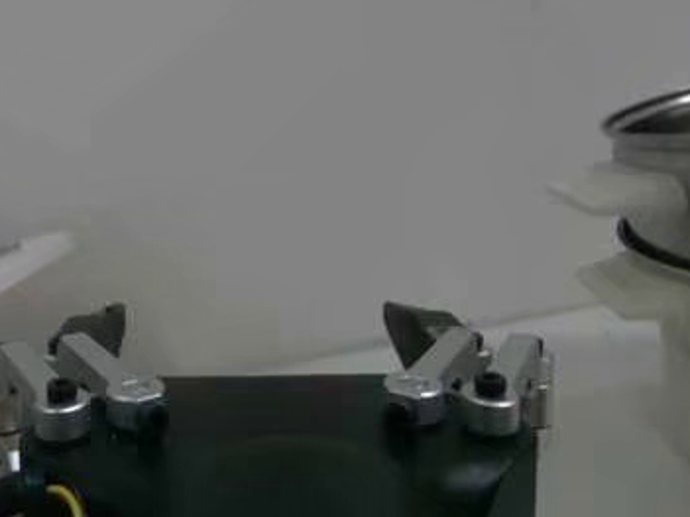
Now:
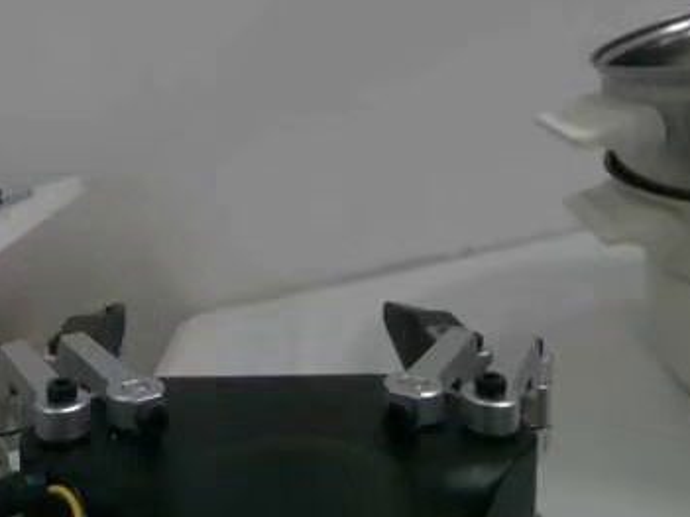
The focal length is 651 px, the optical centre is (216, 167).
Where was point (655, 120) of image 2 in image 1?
[674, 189]
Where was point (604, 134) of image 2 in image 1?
[620, 203]
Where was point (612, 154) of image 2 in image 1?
[626, 224]
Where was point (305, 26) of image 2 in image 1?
[306, 88]
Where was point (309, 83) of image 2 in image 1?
[308, 145]
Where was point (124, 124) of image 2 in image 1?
[118, 179]
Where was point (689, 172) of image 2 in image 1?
out of view
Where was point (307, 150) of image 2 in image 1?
[304, 213]
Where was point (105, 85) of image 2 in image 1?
[101, 139]
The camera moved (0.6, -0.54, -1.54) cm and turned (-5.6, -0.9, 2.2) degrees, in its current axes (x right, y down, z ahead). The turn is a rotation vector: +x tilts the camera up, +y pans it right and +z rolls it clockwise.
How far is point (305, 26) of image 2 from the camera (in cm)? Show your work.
Same point in image 1: (306, 88)
Lens distortion: small
Corrected for the turn = (306, 88) rotated by (5.6, 0.9, -2.2) degrees = (314, 19)
Parallax in x = 314 - 305 = 9 px, too small to triangulate
Depth by eye ≈ 71.4 cm
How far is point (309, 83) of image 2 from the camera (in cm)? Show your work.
Same point in image 1: (308, 145)
Lens distortion: small
Corrected for the turn = (308, 145) rotated by (5.6, 0.9, -2.2) degrees = (317, 77)
Parallax in x = 317 - 309 = 8 px, too small to triangulate
Depth by eye ≈ 72.6 cm
